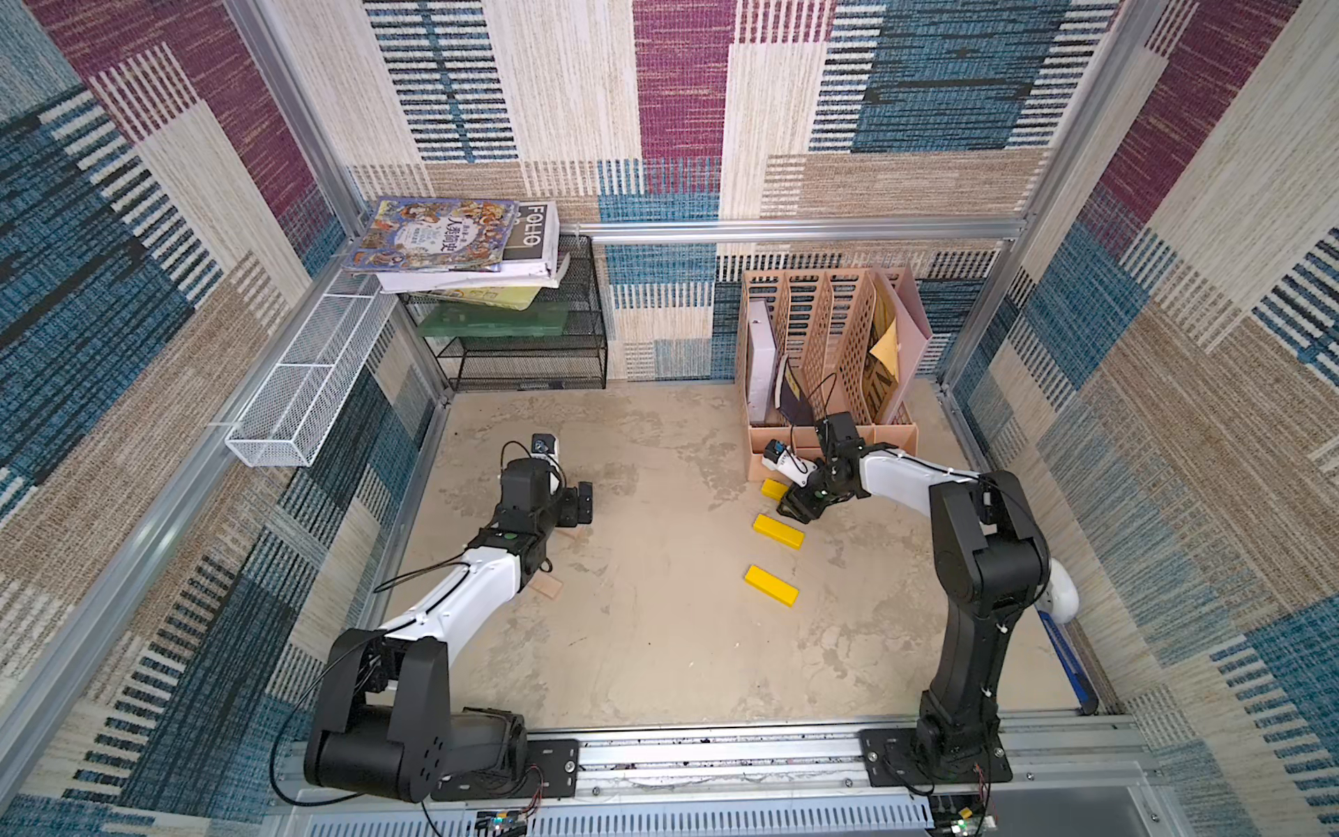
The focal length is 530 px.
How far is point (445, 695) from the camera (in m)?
0.453
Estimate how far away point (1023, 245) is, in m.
0.969
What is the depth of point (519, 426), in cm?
116.8
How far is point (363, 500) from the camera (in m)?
0.962
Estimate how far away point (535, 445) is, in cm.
78.3
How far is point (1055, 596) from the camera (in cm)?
87.0
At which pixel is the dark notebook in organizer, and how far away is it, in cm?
(796, 404), 109.9 cm
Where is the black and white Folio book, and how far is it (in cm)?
(532, 258), 81.0 cm
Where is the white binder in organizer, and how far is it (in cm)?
(762, 342), 100.7 cm
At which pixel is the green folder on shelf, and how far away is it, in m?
(538, 320), 1.020 m
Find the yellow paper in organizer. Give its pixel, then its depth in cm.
(886, 349), 92.3 cm
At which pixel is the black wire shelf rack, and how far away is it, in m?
(577, 358), 1.212 m
